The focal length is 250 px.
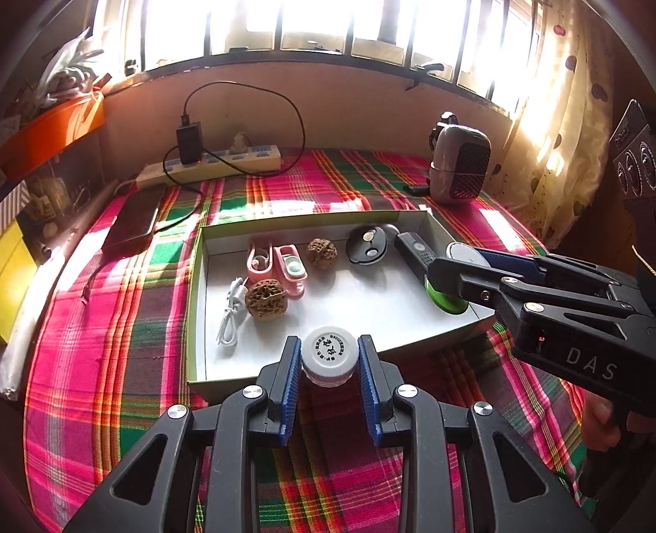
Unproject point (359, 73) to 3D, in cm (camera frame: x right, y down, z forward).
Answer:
(6.3, -41.3, 38.2)

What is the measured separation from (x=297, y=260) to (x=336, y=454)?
14.8 cm

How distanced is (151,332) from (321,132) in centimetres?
48.1

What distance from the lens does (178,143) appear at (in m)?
0.313

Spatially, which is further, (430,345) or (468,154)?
(468,154)

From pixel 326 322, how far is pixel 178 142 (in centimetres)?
36.7

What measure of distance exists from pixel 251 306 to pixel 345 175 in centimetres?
30.9

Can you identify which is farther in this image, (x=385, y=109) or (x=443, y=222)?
(x=385, y=109)

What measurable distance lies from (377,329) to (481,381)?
9.9cm

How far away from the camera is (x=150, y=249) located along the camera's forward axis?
9.00 inches

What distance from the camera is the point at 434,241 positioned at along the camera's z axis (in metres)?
0.260

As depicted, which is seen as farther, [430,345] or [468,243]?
[468,243]

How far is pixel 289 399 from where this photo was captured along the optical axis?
8.1 cm

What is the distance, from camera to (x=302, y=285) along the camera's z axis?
8.34 inches

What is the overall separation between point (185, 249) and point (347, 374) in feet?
0.705

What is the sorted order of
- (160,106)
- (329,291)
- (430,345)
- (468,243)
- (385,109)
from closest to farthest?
(430,345) → (329,291) → (468,243) → (160,106) → (385,109)

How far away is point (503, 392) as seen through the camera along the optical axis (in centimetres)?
15.7

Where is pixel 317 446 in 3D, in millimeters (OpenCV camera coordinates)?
(-6, 102, 129)

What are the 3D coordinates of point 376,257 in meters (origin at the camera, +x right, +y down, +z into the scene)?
(0.044, -0.019, 0.224)

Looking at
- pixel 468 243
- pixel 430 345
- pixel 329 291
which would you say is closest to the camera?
pixel 430 345

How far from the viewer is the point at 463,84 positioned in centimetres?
44.9

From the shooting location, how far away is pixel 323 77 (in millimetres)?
378

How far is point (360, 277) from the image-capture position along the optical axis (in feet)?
0.753
